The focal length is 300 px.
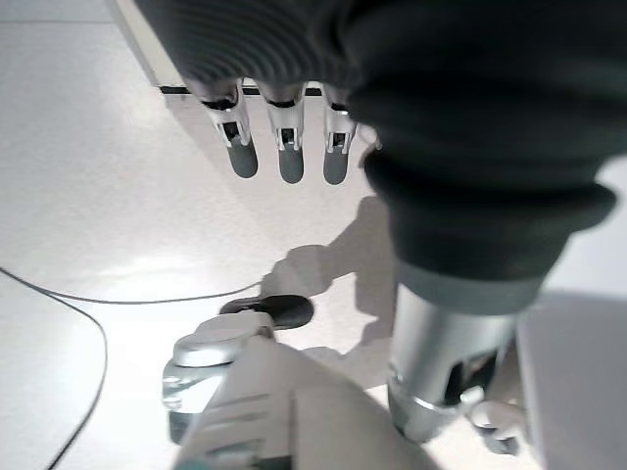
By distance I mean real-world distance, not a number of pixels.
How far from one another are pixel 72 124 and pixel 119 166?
0.125 m

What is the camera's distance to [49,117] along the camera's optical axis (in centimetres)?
62.5

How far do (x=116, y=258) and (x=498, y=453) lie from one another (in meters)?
0.871

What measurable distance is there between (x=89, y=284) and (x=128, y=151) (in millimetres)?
286

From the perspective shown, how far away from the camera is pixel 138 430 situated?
590 mm

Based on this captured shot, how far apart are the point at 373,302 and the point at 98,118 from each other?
0.710 meters

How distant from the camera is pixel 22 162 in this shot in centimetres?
60.6

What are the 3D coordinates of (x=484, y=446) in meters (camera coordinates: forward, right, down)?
(0.683, 0.390, 0.422)

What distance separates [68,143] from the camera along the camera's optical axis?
2.050 feet

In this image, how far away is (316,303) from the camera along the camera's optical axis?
2.212ft

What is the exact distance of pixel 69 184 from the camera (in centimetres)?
61.5

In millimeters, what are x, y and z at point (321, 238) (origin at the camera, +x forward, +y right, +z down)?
(683, 27, -47)

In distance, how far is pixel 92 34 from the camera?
647 millimetres

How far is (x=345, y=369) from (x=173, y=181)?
1.825 feet

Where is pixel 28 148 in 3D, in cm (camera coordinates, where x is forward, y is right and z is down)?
(61.2, -56.7, -22.2)

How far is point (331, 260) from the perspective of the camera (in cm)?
68.2

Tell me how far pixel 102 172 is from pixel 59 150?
0.094 metres

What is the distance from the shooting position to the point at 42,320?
0.580m
